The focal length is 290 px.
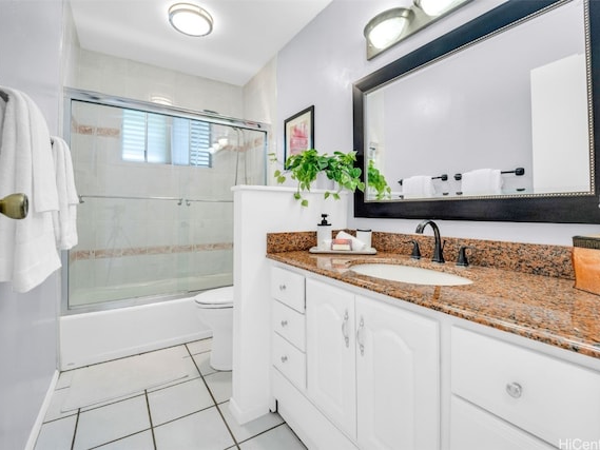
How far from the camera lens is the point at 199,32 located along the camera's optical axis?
2.29 meters

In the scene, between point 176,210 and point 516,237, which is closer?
point 516,237

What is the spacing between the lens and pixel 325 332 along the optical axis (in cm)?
109

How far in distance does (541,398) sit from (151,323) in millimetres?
2297

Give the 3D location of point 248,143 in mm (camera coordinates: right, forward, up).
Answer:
(-540, 3062, 856)

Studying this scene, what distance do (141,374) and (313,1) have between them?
8.91 feet

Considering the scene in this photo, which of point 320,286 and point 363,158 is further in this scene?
point 363,158

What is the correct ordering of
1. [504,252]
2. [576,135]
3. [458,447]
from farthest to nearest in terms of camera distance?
[504,252], [576,135], [458,447]

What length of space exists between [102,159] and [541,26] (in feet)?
9.78

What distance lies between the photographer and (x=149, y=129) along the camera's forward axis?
2697 mm

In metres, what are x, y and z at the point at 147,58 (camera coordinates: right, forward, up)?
(-1.46, 2.81, 1.60)

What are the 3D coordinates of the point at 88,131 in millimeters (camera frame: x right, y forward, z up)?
(-1728, 2410, 767)

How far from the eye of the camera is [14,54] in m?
1.01

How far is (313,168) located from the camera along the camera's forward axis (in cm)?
162

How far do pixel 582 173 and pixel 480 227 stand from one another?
14.4 inches

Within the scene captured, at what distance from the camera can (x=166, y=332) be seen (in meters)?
2.22

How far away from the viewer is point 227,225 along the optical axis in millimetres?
3098

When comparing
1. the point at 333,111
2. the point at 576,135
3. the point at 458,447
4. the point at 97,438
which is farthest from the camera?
the point at 333,111

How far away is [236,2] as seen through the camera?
2.04 meters

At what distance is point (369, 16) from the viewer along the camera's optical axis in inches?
66.0

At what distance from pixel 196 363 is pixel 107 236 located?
139cm

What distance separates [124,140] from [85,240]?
934 millimetres

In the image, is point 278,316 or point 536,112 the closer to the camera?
point 536,112
